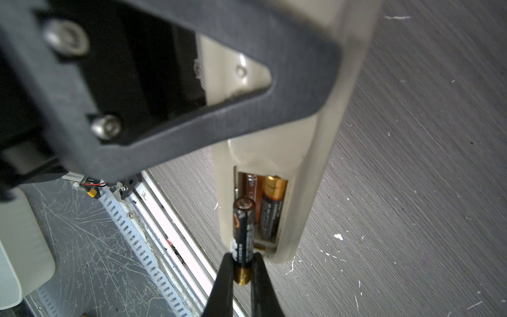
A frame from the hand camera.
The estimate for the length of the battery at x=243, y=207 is 4.4 cm.
